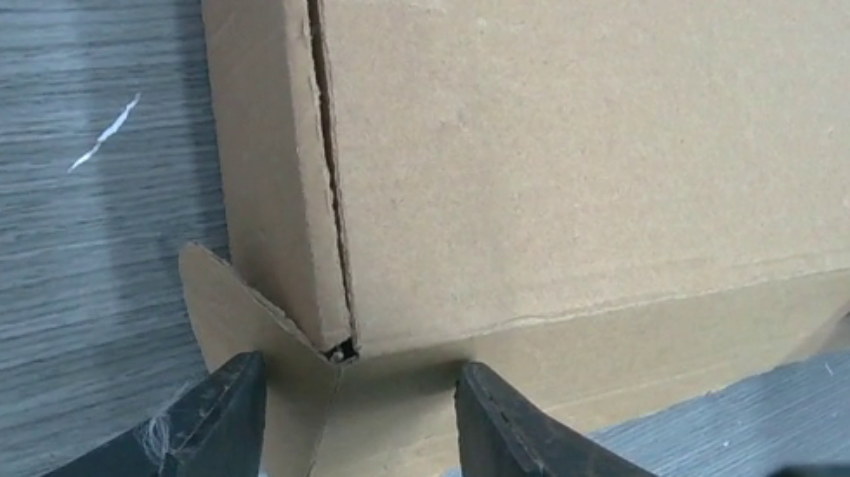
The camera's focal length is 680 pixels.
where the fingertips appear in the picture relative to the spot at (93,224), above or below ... Below.
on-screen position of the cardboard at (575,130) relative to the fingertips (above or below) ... Above.
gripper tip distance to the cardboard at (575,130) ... 7.2 cm.
